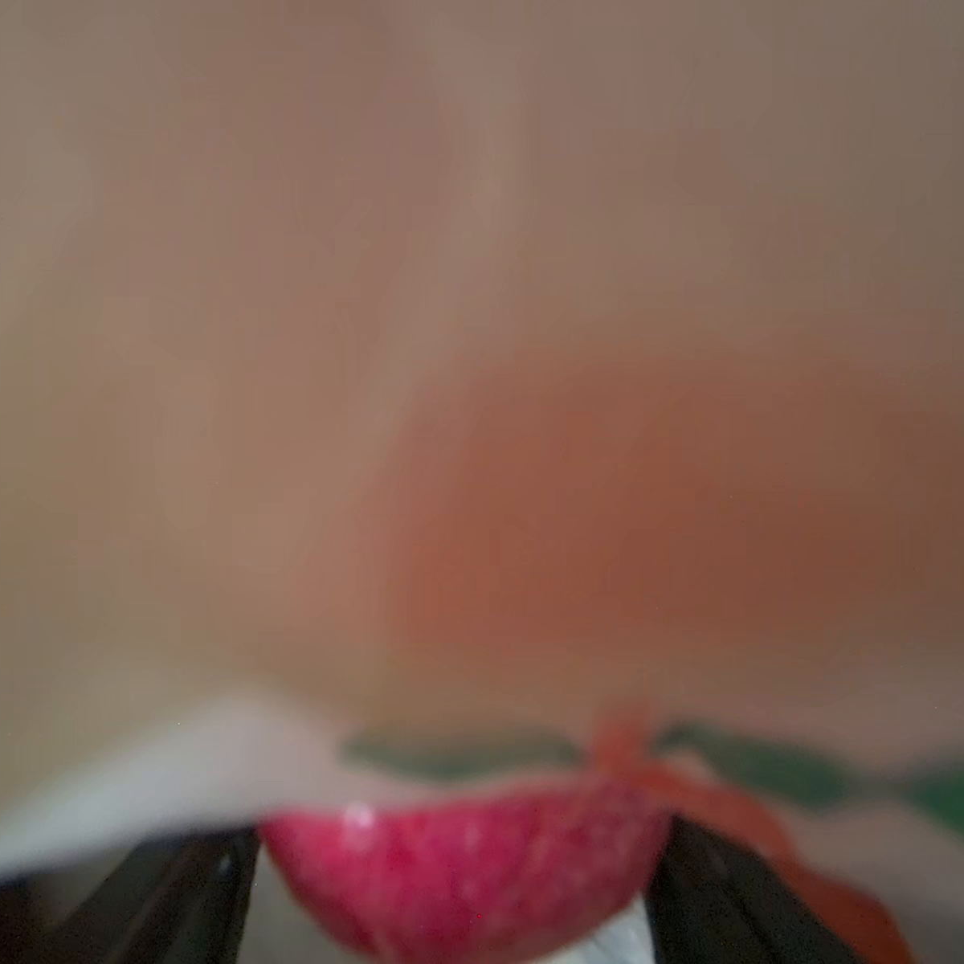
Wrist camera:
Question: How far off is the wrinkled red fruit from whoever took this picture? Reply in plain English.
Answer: Estimated at 6.4 centimetres.

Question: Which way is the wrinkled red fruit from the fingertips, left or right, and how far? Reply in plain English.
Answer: Roughly 0.3 centimetres right.

